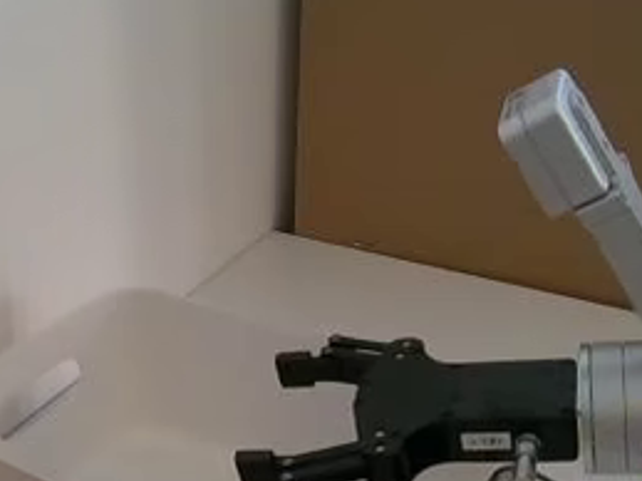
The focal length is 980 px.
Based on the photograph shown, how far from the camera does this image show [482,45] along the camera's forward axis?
2.819 ft

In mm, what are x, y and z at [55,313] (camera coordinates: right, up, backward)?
(-197, -54, -708)

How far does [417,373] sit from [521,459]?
0.064m

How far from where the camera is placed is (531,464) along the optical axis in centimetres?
42.0

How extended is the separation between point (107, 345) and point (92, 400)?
3.9cm

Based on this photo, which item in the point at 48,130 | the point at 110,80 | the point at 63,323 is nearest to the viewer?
the point at 63,323

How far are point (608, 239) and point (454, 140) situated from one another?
1.732 feet

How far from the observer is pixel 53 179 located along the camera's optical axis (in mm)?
676

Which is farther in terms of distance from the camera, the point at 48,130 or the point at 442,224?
the point at 442,224

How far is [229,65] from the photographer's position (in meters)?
0.867

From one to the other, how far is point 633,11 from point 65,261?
474mm

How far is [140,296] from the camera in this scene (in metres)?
0.650

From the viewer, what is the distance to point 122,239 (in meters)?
0.772

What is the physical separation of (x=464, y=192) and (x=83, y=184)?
0.360 metres

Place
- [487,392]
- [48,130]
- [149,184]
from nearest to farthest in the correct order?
[487,392], [48,130], [149,184]

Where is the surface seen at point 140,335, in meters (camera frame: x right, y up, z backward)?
(-0.124, -0.065, -0.658)

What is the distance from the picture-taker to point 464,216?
91.6 cm

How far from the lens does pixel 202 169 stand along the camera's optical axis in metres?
0.860

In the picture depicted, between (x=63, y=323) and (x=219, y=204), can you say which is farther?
(x=219, y=204)

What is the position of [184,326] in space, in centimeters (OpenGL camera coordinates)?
(-9.1, -5.7, -64.5)

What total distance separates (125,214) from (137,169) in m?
0.037

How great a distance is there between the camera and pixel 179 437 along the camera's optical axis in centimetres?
67.5

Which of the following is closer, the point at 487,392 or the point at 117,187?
the point at 487,392
